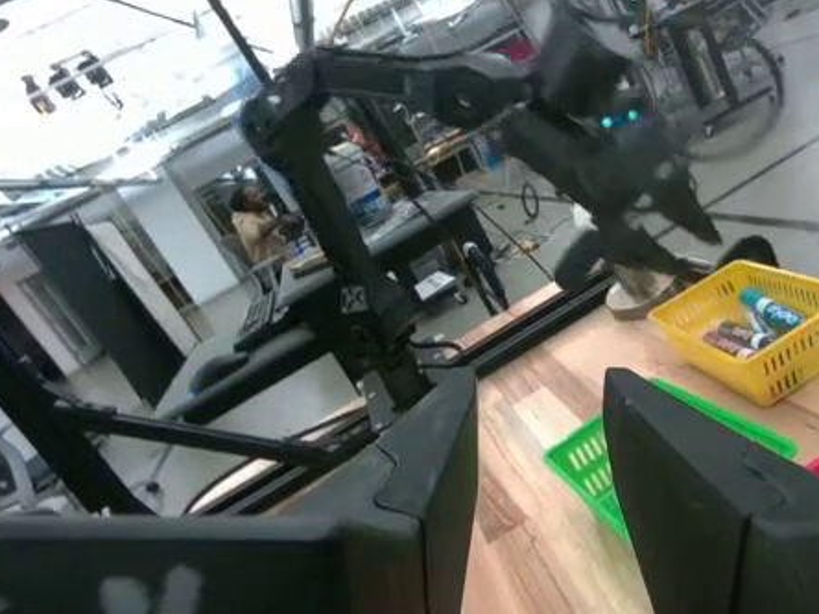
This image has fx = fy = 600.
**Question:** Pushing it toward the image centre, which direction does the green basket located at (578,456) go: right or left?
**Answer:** left

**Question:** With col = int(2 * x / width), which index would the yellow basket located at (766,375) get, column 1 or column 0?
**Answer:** column 1

